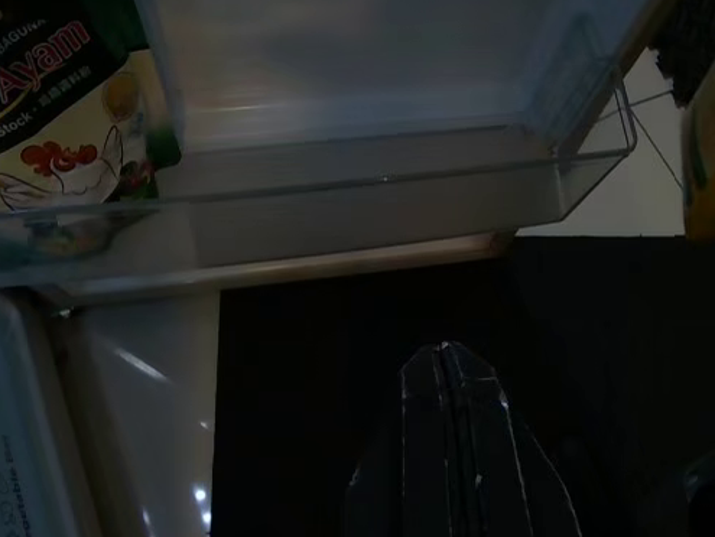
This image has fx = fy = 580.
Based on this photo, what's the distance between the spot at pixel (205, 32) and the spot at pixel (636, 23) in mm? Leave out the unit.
240

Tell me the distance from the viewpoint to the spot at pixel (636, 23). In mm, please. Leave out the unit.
313

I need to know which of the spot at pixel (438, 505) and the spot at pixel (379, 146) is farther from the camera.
spot at pixel (379, 146)

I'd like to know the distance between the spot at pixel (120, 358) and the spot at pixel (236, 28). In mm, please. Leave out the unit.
445

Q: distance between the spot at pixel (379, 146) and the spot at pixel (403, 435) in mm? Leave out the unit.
350

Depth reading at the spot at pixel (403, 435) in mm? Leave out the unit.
79

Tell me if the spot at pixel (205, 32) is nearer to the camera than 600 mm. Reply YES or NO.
YES

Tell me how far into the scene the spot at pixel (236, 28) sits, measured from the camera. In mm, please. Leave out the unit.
336

